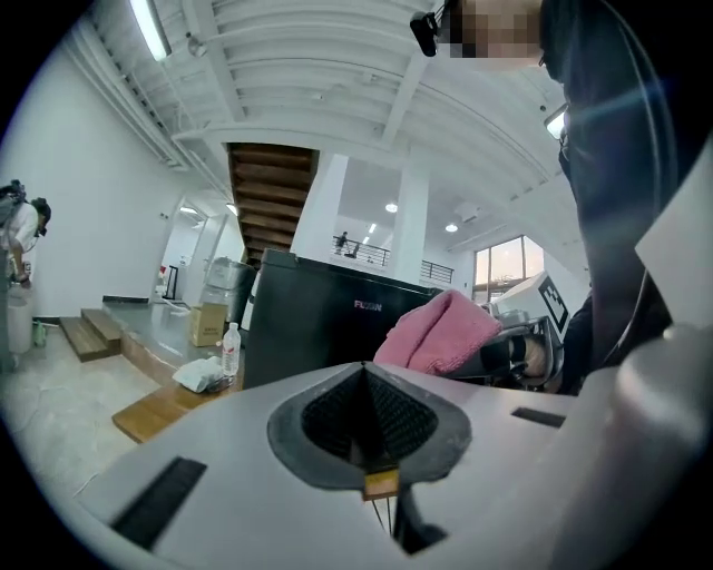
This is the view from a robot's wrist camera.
Operator: Please determine how far apart the cloth at (440, 333) and pixel (452, 225) are. Tell me briefly.
Robot: approx 7.37 m
Operator: How far does the camera sit from the cloth at (440, 333)? Answer in a sentence.
Robot: That's 0.09 m.
Operator: Is pixel (383, 163) more in the foreground than pixel (429, 324)?
Robot: No
Operator: Does pixel (466, 150) sit beyond the 0.57 m mark from the camera?
Robot: Yes
Operator: Please tell me the depth of pixel (386, 297) as seen from the camera. Answer in a sentence.
Robot: I'd estimate 0.33 m.
Operator: Estimate depth: pixel (274, 207). Tell me briefly.
Robot: Around 2.28 m.
Operator: please estimate depth for pixel (235, 150)
Answer in a sentence.
Robot: It's 1.56 m away.
Operator: Pixel (452, 225) — depth? Answer in a sentence.
Robot: It's 6.11 m away.
